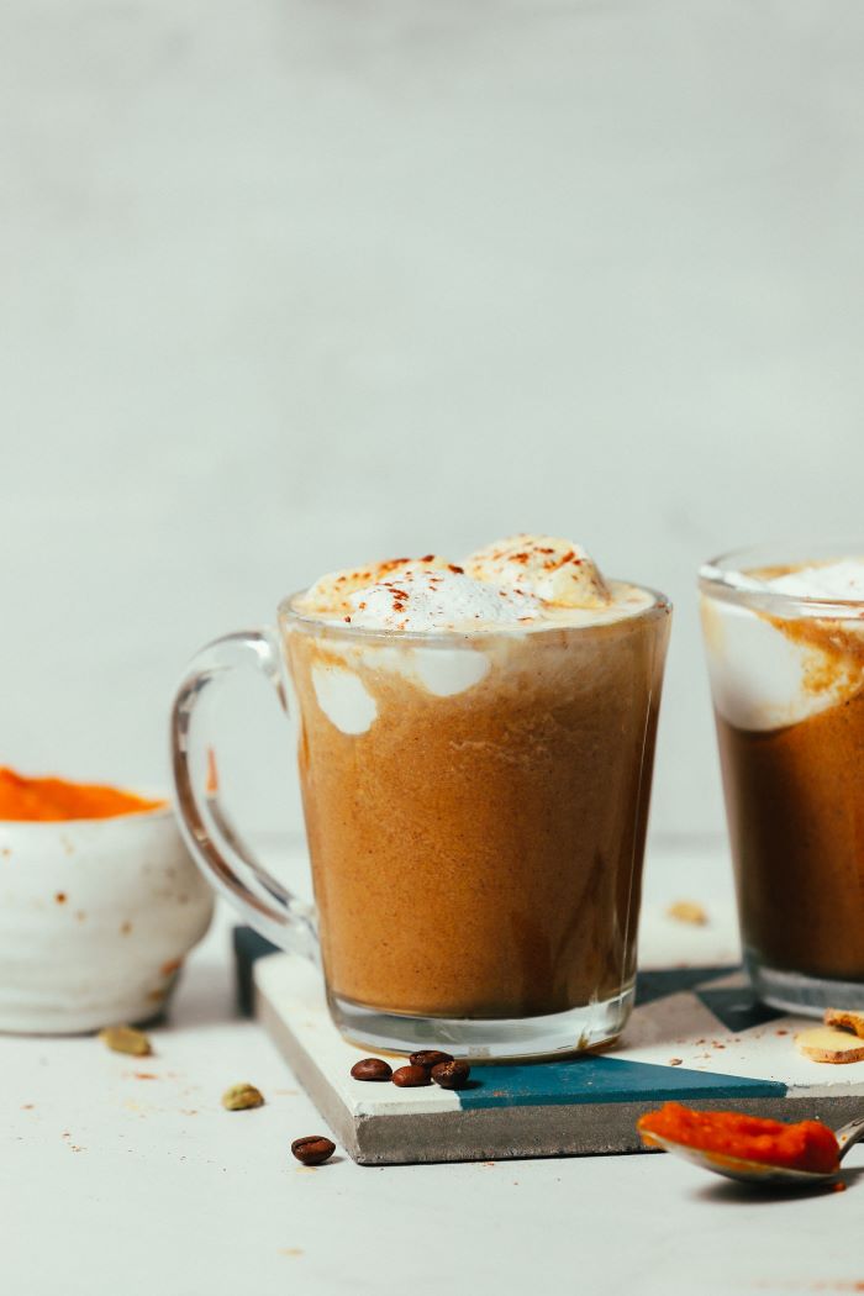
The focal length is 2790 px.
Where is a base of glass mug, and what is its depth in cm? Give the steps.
Position in the image: (486, 1030)
Endpoints: (341, 1030), (623, 1027)
Size in the image = sqrt((623 - 341)**2 + (1030 - 1027)**2) = 282 px
Real size ~ 6.2 cm
Distance from the camera = focal length * real size / size in the image = 2790 * 6.2 / 282 = 61.3 cm
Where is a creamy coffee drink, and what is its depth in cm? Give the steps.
Position in the image: (478, 780)
Endpoints: (470, 554), (486, 1017)
Size in the image = sqrt((486 - 470)**2 + (1017 - 554)**2) = 463 px
Real size ~ 10.0 cm
Distance from the camera = focal length * real size / size in the image = 2790 * 10.0 / 463 = 60.3 cm
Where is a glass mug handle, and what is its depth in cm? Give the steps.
Position in the image: (210, 806)
Endpoints: (203, 648), (275, 943)
Size in the image = sqrt((275 - 203)**2 + (943 - 648)**2) = 304 px
Real size ~ 7.2 cm
Distance from the camera = focal length * real size / size in the image = 2790 * 7.2 / 304 = 66.1 cm
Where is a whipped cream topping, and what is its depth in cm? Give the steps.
Position in the image: (475, 590)
Endpoints: (294, 602), (652, 595)
Size in the image = sqrt((652 - 294)**2 + (602 - 595)**2) = 358 px
Real size ~ 7.9 cm
Distance from the camera = focal length * real size / size in the image = 2790 * 7.9 / 358 = 61.6 cm
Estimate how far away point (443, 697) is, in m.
0.591
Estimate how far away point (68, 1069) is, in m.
0.656
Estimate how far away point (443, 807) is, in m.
0.598
